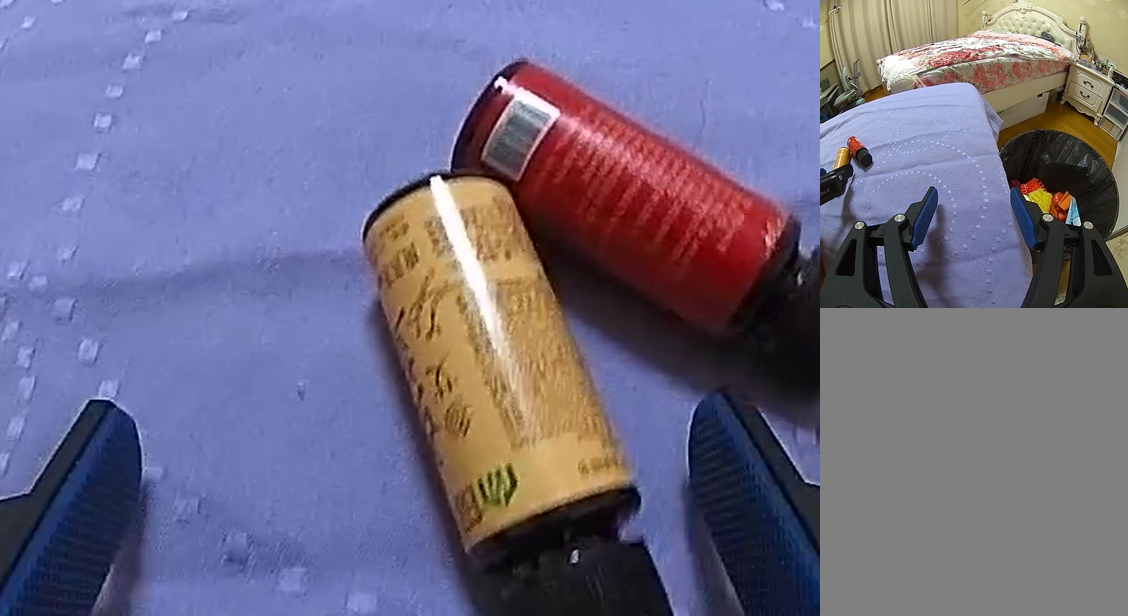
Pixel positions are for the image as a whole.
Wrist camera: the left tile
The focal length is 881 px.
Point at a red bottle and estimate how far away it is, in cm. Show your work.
Position in the image: (624, 197)
Edge pixels: (631, 294), (709, 163)
Size in the image = √((709 - 631)² + (294 - 163)²) = 152 px
True size ≈ 2.3 cm
Depth = focal length × true size / size in the image = 881 × 2.3 / 152 = 13.3 cm
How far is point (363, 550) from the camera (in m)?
0.113
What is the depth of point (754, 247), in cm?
11.8
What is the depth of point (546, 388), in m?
0.106
